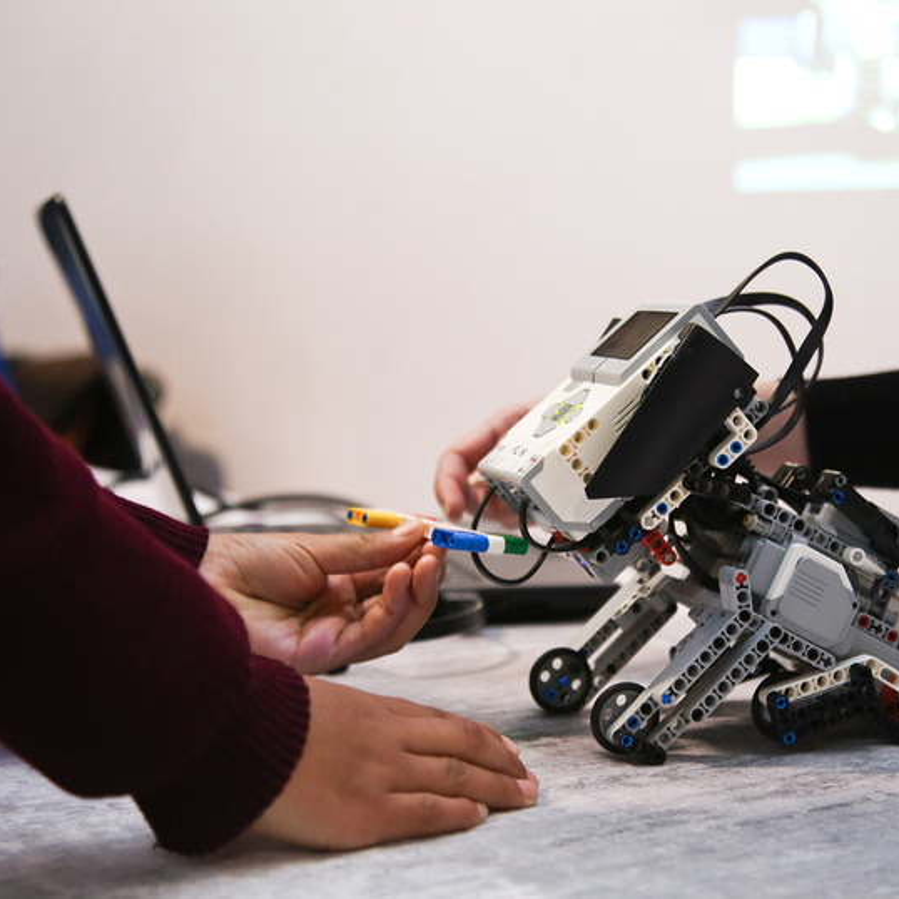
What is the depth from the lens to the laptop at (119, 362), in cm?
126.2
